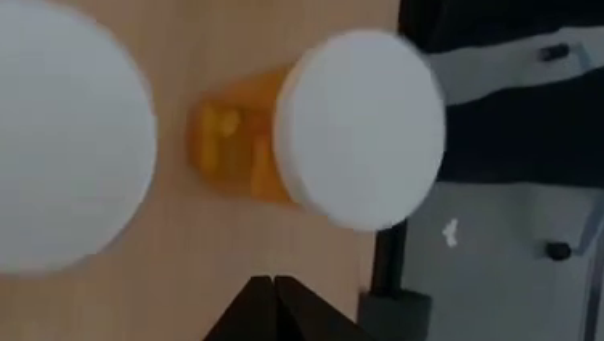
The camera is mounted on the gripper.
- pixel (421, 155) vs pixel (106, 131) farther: Pixel (421, 155).
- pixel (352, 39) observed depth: 0.115 m.
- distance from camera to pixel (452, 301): 1.458 m.
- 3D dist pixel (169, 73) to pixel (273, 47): 0.044 m.
